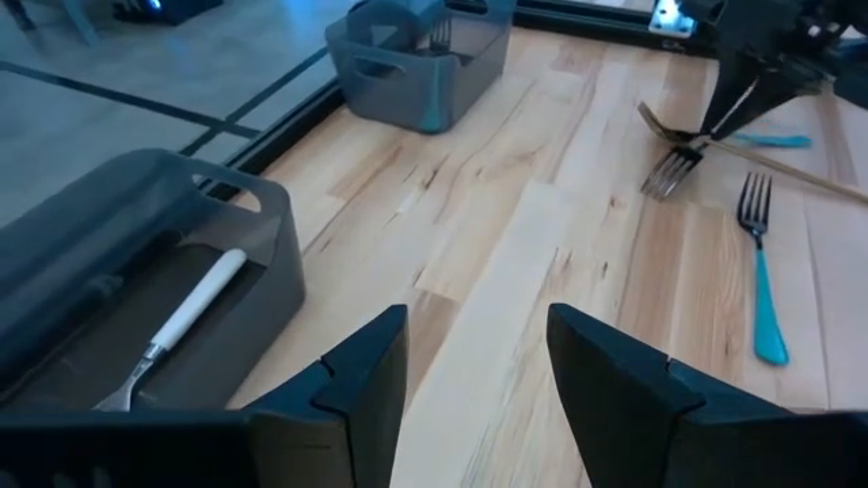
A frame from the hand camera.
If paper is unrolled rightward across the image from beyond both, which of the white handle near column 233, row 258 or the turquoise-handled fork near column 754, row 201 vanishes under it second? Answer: The turquoise-handled fork.
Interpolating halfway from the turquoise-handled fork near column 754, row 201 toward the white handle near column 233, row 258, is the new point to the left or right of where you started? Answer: Left.
